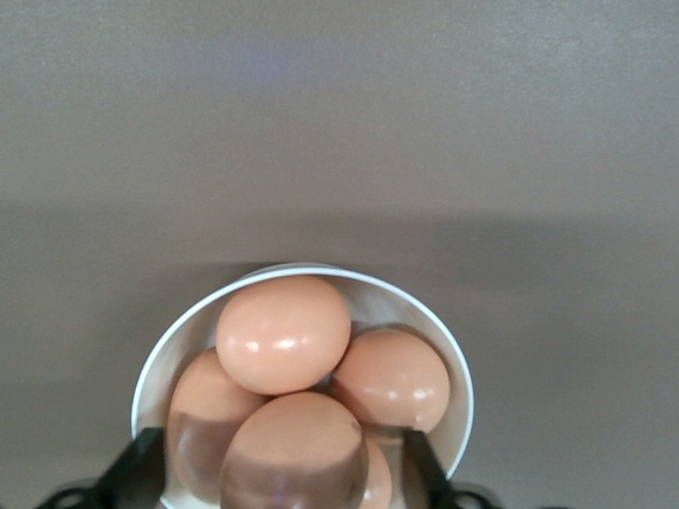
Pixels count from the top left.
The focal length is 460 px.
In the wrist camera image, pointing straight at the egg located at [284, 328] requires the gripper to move up.
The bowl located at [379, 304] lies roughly 0.060 metres from the fingertips.
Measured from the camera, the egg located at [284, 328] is 0.145 metres away.
